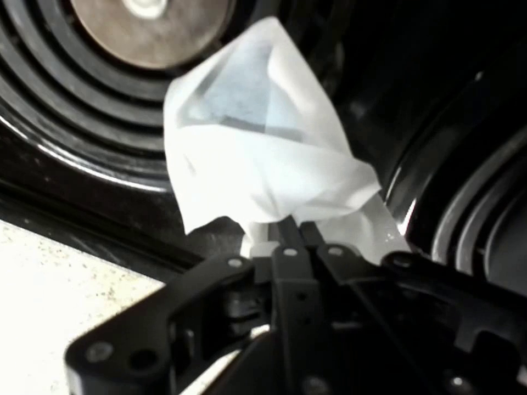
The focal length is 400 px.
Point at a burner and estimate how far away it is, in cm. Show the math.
Location: (155, 40)
Endpoints: (89, 34), (219, 34)
Span in the image = 219 - 89 = 130 px
Real span ≈ 4.6 cm
Depth = focal length · real span / span in the image = 400 · 4.6 / 130 = 14.2 cm
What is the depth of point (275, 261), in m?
0.12
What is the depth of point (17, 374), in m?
0.46
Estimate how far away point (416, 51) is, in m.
0.14
